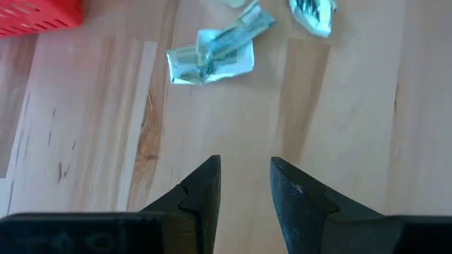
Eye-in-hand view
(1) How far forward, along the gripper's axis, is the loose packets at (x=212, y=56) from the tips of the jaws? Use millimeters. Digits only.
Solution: 68
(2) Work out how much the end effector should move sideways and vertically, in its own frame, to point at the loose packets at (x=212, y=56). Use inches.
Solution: left: 0.8, up: 1.9
